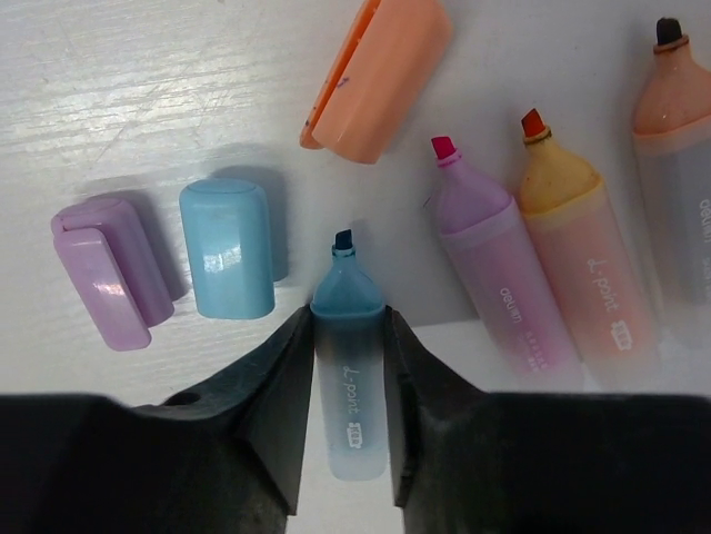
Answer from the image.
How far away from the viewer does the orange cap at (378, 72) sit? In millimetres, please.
98 mm

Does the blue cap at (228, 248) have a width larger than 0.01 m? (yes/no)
Yes

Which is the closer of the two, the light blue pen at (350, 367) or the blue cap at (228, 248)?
The blue cap

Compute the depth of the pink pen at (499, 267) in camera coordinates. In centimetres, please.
12.8 cm

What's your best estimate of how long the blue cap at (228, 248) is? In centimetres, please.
4.1 cm

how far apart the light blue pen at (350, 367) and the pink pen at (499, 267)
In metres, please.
0.058 m

